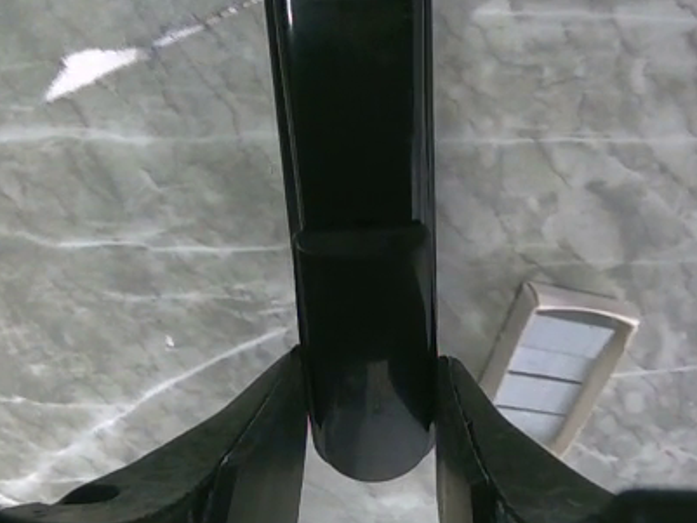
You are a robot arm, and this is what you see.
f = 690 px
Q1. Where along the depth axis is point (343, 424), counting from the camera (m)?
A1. It's about 0.142 meters away.

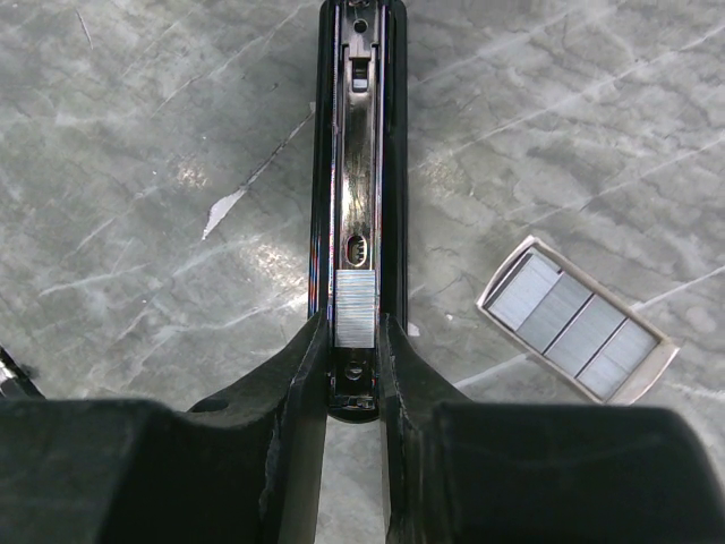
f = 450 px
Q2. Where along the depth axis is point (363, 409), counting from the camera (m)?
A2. It's about 0.134 meters away.

